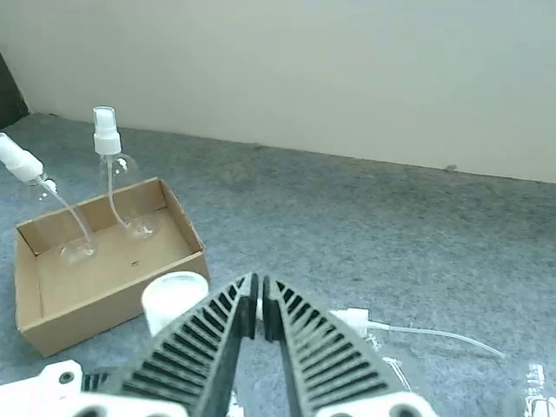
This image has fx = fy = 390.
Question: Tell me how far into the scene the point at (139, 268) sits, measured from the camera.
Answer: 397 millimetres.

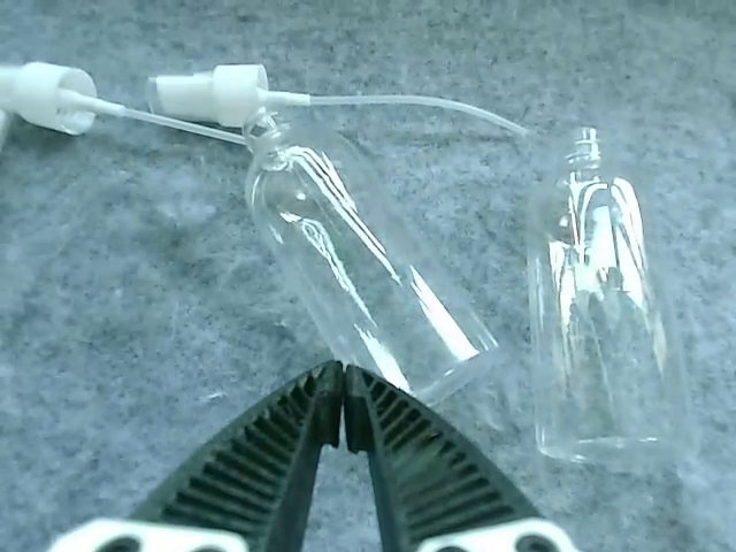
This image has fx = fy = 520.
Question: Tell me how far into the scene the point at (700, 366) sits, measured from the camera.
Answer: 180 millimetres.

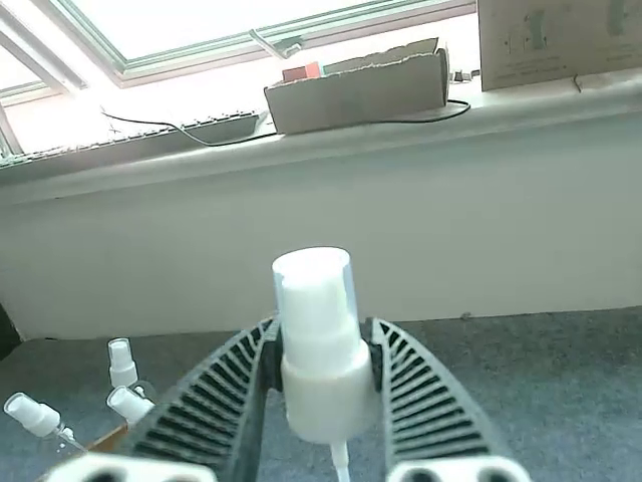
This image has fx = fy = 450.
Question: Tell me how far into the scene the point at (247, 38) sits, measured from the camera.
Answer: 830 millimetres.

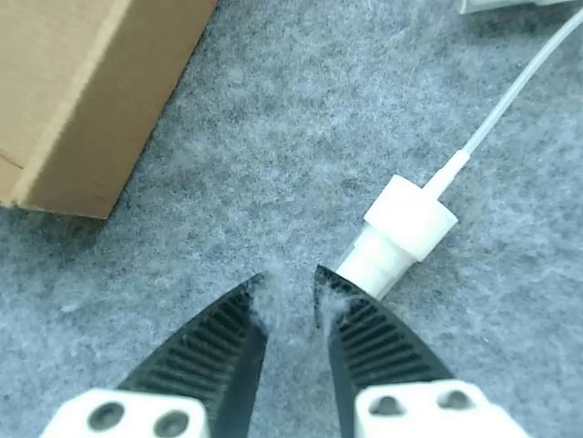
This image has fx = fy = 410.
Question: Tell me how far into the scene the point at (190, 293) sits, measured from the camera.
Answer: 145 millimetres.

